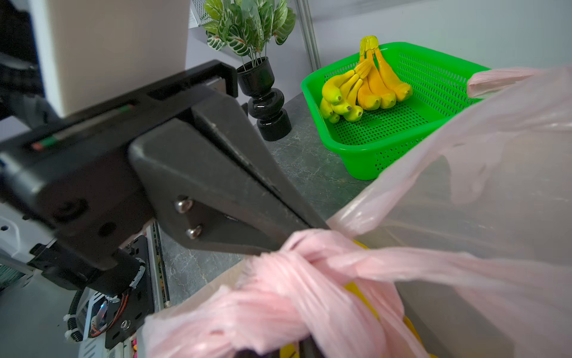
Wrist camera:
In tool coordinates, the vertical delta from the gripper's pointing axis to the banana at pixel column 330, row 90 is 46 mm up.
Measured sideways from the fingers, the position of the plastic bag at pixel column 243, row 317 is 13 mm left.
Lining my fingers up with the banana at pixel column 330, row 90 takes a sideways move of 88 mm right.
